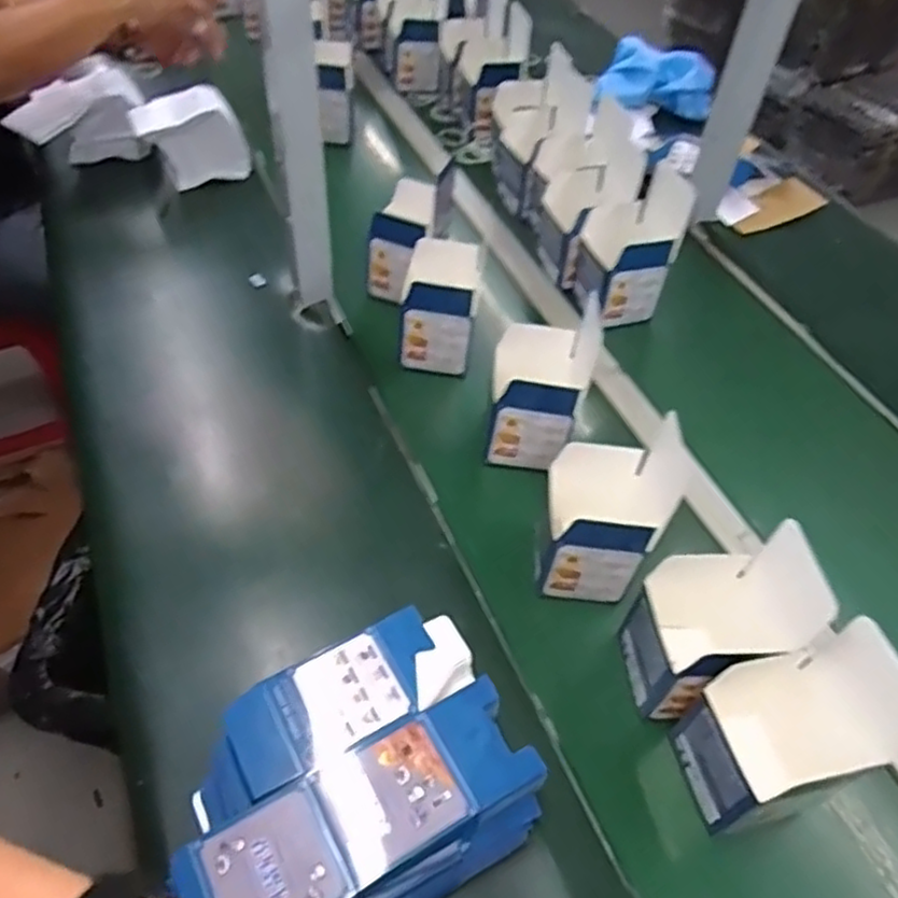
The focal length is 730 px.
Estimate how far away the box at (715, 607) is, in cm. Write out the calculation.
Edge pixels: (625, 665), (815, 556)
True span: about 17.4 cm
Apparent span = sqrt((815 - 625)^2 + (665 - 556)^2) = 219 px
Depth = focal length * true span / apparent span = 730 * 17.4 / 219 = 58.0 cm
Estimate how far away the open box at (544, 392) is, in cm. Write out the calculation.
Edge pixels: (597, 294), (488, 464)
True span: about 20.6 cm
Apparent span = sqrt((597 - 488)^2 + (464 - 294)^2) = 202 px
Depth = focal length * true span / apparent span = 730 * 20.6 / 202 = 74.4 cm
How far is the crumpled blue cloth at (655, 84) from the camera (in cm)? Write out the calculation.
Edge pixels: (598, 77), (710, 106)
True span: about 19.2 cm
Apparent span = sqrt((710 - 598)^2 + (106 - 77)^2) = 116 px
Depth = focal length * true span / apparent span = 730 * 19.2 / 116 = 120.8 cm
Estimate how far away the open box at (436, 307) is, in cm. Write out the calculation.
Edge pixels: (450, 238), (427, 372)
True span: about 15.6 cm
Apparent span = sqrt((450 - 427)^2 + (372 - 238)^2) = 136 px
Depth = focal length * true span / apparent span = 730 * 15.6 / 136 = 83.7 cm
